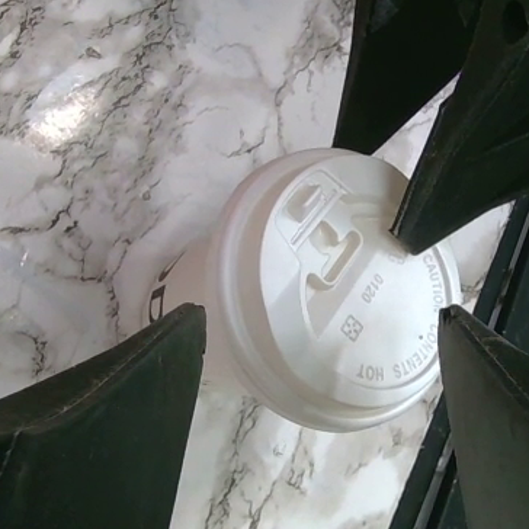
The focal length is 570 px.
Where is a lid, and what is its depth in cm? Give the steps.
Position in the image: (340, 314)
Opposite edges: (275, 159), (390, 417)
Apparent span = √((390 − 275)² + (417 − 159)²) = 282 px
Actual span ≈ 8.5 cm
Depth = focal length × actual span ÷ apparent span = 570 × 8.5 ÷ 282 = 17.2 cm
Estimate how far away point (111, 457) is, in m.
0.091
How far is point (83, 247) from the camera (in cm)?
24.3
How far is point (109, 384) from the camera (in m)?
0.093
